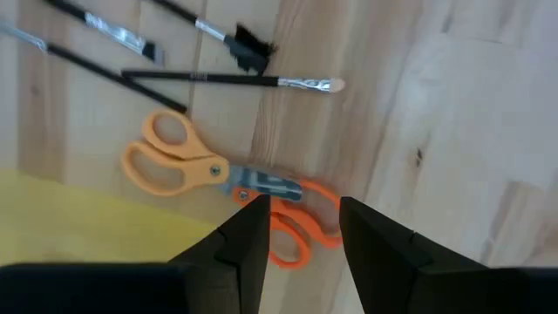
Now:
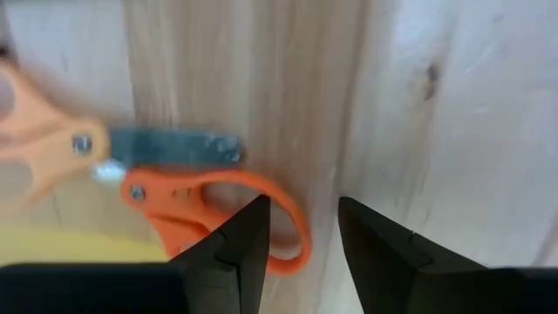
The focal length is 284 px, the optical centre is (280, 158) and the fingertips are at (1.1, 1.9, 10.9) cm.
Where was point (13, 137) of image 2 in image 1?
[182, 157]
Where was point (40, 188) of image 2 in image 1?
[187, 189]
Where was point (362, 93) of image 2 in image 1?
[381, 158]
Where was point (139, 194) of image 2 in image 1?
[245, 195]
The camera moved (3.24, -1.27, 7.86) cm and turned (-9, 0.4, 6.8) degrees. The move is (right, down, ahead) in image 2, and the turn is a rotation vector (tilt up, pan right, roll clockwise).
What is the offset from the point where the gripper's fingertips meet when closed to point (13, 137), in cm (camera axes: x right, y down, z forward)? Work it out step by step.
In image 1: (182, 157)
Lens distortion: small
With the camera's turn undone = (182, 157) rotated by (9, -0.4, -6.8) degrees = (177, 124)
Shift in x = 177 - 13 = 164 px
Pixels from centre = 177 - 280 = -103 px
Depth = (focal length * move right - pixels from centre * move ahead) / shift = (284 * 3.24 - (-103) * 7.86) / 164 = (920.16 - (-809.58)) / 164 = 1729.74 / 164 = 10.5 cm
Right of the camera = (x - centre x) * depth / focal length = (13 - 280) * 10.5 / 284 = -9.9 cm
Down from the camera = (y - centre y) * depth / focal length = (137 - 158) * 10.5 / 284 = -0.8 cm
Offset = (right, down, depth) - fingertips = (-9.9, -0.8, 10.5) - (1.1, 1.9, 10.9) = (-11.0, -2.7, -0.4) cm
Between the fingers? no
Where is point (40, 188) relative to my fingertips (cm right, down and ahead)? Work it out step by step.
In image 1: (187, 189)
Lens distortion: small
With the camera's turn undone = (187, 189) rotated by (9, -0.4, -6.8) degrees = (187, 155)
Shift in x = 187 - 40 = 147 px
Pixels from centre = 187 - 280 = -93 px
Depth = (focal length * move right - pixels from centre * move ahead) / shift = (284 * 3.24 - (-93) * 7.86) / 147 = (920.16 - (-730.98)) / 147 = 1651.14 / 147 = 11.2 cm
Right of the camera = (x - centre x) * depth / focal length = (40 - 280) * 11.2 / 284 = -9.5 cm
Down from the camera = (y - centre y) * depth / focal length = (188 - 158) * 11.2 / 284 = 1.2 cm
Offset = (right, down, depth) - fingertips = (-9.5, 1.2, 11.2) - (1.1, 1.9, 10.9) = (-10.6, -0.7, 0.3) cm
Between the fingers? no
